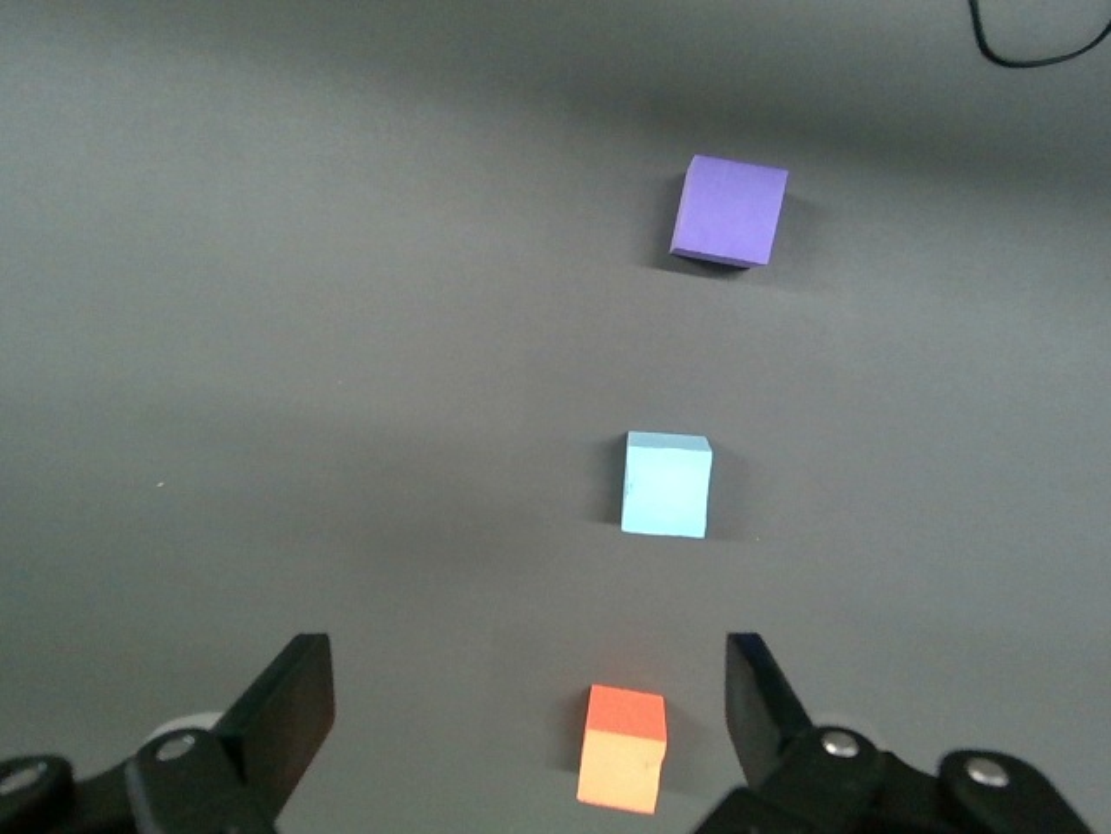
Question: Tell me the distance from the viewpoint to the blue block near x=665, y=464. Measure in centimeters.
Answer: 47.0 cm.

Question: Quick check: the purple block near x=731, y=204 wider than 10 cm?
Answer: No.

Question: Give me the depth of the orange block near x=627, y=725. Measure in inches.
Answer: 20.6 in.

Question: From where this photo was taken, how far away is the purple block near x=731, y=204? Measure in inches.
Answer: 17.5 in.

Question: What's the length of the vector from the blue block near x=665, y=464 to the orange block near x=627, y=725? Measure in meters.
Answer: 0.216 m.

